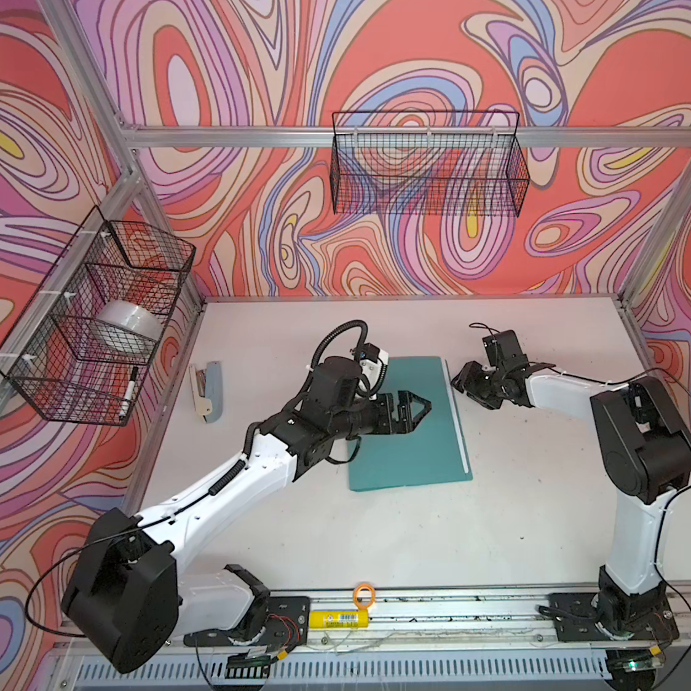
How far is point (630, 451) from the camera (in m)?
0.53
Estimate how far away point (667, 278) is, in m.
1.12
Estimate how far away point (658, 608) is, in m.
0.69
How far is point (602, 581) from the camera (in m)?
0.69
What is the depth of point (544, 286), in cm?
126.8
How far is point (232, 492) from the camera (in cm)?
49.0
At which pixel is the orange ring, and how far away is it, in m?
(361, 586), 0.773 m
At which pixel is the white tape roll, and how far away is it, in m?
(139, 318), 0.772 m
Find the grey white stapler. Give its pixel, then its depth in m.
(207, 382), 1.025 m
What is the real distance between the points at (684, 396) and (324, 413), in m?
0.88
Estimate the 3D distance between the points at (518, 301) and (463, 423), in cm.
45.4
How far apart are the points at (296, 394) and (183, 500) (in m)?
0.22
